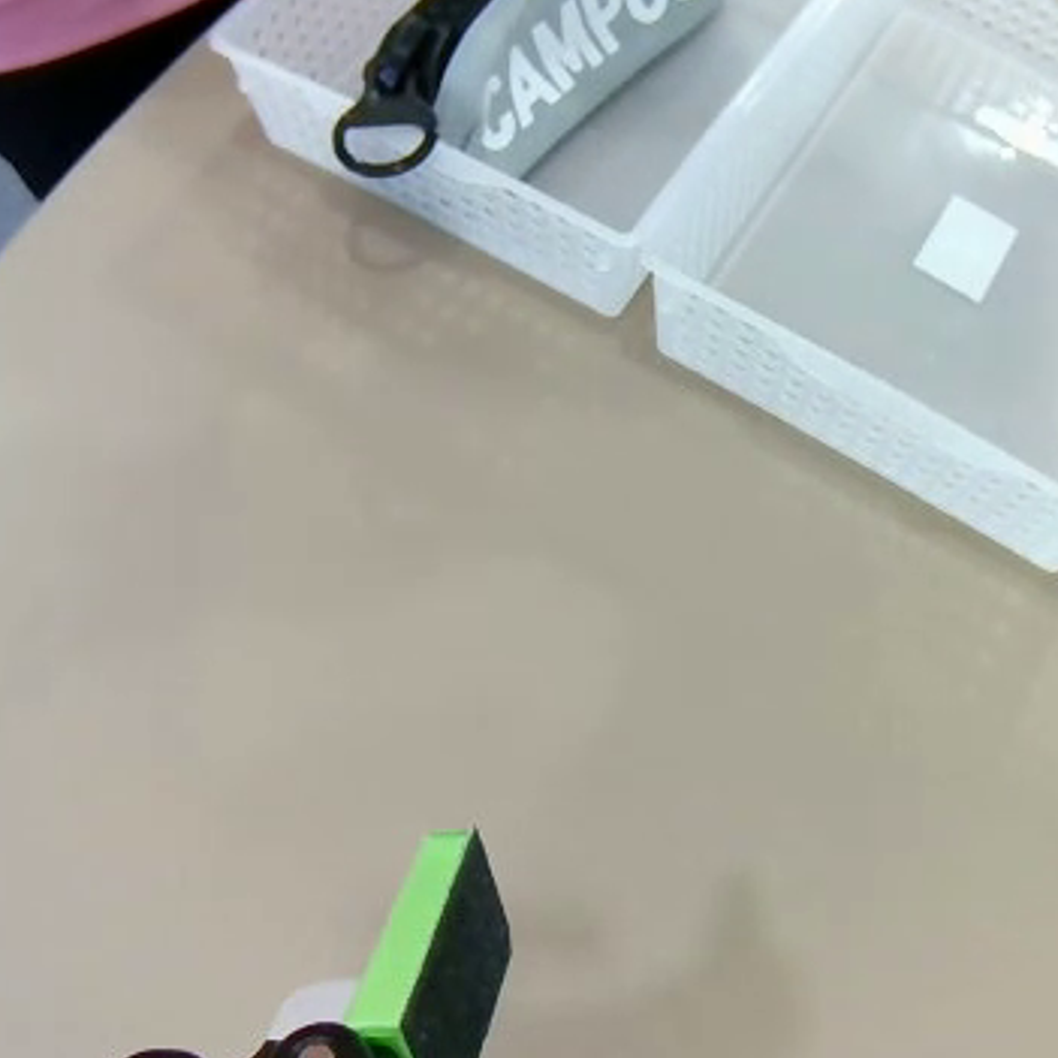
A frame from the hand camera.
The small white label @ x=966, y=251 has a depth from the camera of 488 mm.
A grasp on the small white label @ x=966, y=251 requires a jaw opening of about 37 mm.
